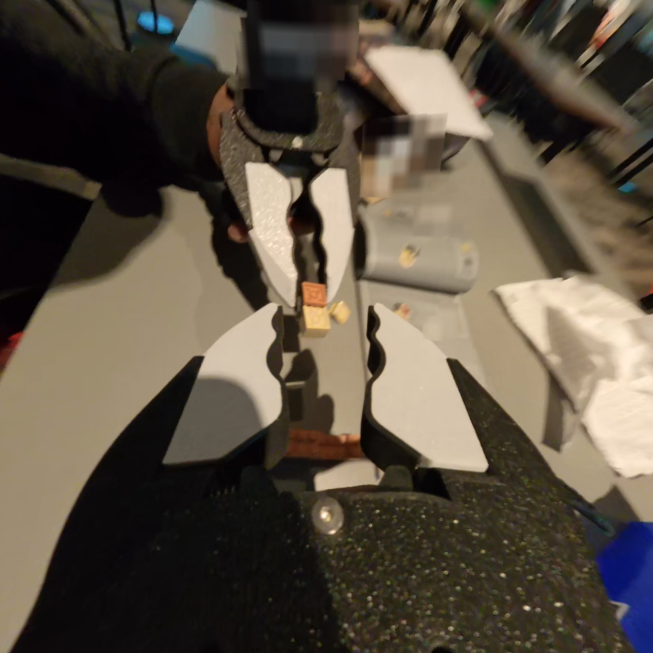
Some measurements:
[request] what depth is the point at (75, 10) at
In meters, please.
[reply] 0.359 m or so.
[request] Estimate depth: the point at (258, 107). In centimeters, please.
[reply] It's 16.7 cm away.
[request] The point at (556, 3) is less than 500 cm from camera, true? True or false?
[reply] true
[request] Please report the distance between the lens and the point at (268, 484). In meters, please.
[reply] Approximately 0.057 m.
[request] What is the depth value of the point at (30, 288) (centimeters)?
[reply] That's 19.5 cm.
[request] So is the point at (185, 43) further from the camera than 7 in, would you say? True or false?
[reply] true
